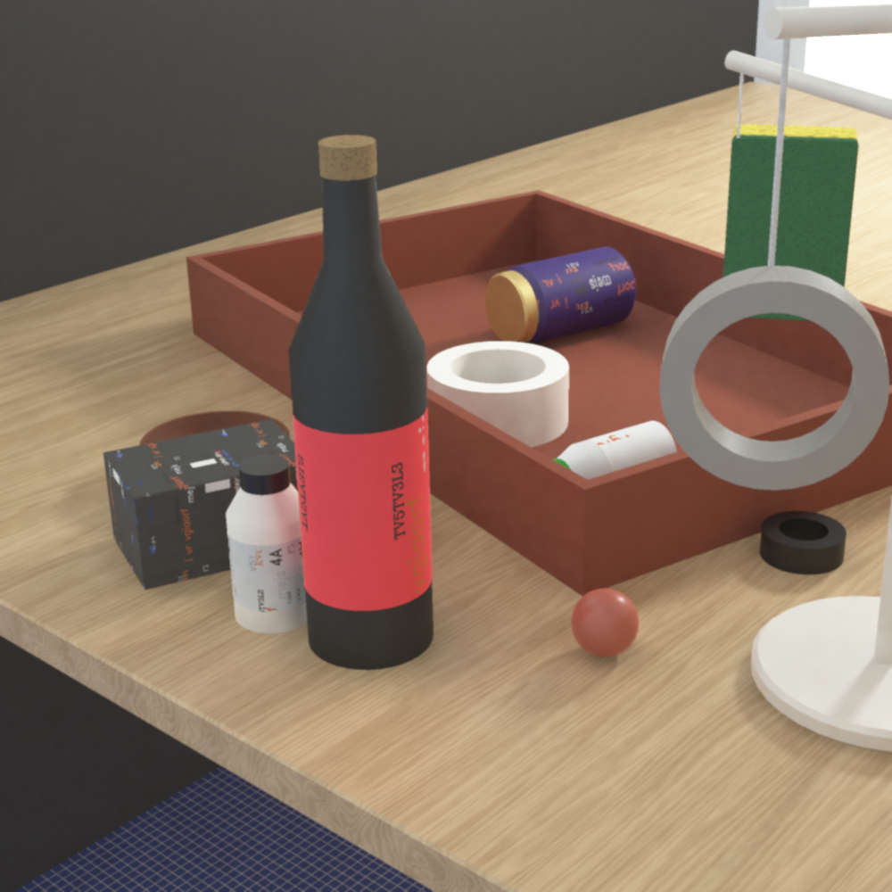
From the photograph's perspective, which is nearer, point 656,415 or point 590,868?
point 590,868

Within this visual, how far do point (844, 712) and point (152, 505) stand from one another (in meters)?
0.436

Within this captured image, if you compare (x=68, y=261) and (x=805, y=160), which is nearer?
(x=805, y=160)

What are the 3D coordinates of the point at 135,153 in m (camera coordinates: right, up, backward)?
(-0.329, 0.309, -1.583)

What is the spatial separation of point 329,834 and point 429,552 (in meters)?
1.024

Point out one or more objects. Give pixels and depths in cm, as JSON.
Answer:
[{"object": "bottle", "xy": [267, 548], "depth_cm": 88.7}]

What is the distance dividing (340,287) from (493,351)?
424mm

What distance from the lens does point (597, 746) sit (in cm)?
79.9

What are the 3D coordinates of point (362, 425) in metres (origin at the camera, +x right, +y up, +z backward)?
(-0.045, 0.011, -0.808)

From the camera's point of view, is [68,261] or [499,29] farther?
[499,29]

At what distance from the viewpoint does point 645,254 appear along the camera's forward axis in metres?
1.431

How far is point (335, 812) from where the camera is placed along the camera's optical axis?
2.542 ft

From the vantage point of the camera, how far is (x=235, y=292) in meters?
1.300

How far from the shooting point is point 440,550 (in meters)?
1.004

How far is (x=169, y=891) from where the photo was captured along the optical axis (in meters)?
1.717

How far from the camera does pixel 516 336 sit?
1329mm

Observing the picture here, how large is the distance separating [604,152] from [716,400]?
0.896 meters

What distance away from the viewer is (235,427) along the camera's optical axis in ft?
3.391
